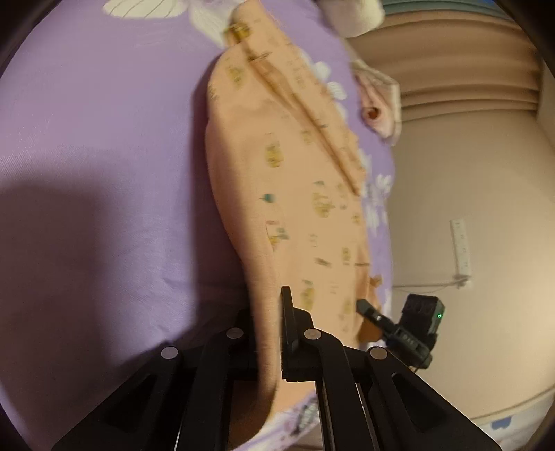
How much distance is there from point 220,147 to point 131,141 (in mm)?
42

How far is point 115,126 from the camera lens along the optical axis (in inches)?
2.39

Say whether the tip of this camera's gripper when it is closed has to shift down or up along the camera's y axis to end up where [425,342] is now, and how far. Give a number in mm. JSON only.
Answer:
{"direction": "down", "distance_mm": 126}

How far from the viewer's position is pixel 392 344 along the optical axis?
0.25m

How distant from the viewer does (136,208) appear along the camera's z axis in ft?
0.23

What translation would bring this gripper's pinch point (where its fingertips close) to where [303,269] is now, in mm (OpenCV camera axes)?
(19, -13, 19)

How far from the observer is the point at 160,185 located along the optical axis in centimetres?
7.9

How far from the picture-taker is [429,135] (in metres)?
1.15

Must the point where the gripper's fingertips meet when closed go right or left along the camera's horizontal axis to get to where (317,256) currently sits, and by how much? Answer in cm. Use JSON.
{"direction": "right", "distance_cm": 3.3}

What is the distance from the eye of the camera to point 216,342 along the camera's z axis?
0.238 feet

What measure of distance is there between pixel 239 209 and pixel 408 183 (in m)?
1.45

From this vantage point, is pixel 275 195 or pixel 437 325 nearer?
pixel 275 195

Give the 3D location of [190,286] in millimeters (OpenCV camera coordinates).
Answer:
(-38, 21, 87)

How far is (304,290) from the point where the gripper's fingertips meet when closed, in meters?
0.03

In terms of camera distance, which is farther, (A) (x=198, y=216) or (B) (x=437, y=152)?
(B) (x=437, y=152)

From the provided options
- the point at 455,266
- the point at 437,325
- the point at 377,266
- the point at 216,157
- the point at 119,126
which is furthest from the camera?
the point at 455,266

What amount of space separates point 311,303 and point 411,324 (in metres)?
0.26

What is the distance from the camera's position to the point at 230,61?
0.370 ft

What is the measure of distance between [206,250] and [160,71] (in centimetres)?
10.4

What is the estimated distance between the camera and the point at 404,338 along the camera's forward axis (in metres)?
0.24

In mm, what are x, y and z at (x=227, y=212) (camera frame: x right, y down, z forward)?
(-22, -12, 94)

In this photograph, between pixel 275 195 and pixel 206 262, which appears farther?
pixel 275 195

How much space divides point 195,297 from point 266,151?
9.5cm

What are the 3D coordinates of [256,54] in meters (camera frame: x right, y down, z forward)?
(-0.018, -0.164, 0.138)

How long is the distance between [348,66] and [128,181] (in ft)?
2.07

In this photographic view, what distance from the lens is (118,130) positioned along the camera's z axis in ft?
0.20

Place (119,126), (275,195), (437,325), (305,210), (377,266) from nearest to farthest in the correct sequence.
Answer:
(119,126)
(275,195)
(305,210)
(437,325)
(377,266)
